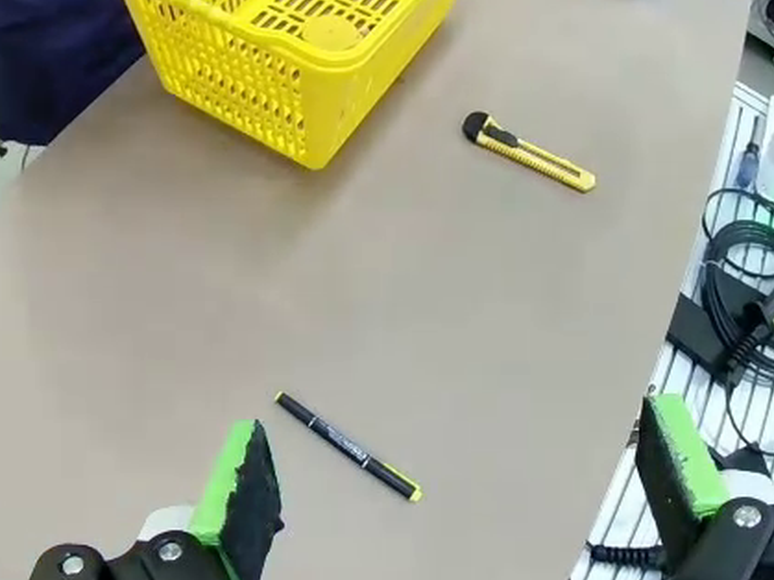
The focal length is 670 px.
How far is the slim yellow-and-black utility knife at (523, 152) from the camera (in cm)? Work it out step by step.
Physical size ≈ 14.1 cm
Edges: (466, 120), (588, 190)
Size in the image = √((588 - 466)² + (190 - 120)²) = 141 px
Distance = focal length · physical size / size in the image = 670 · 14.1 / 141 = 67.0 cm
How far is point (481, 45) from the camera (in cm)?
74.4
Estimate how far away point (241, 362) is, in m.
0.514
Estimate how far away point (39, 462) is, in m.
0.441
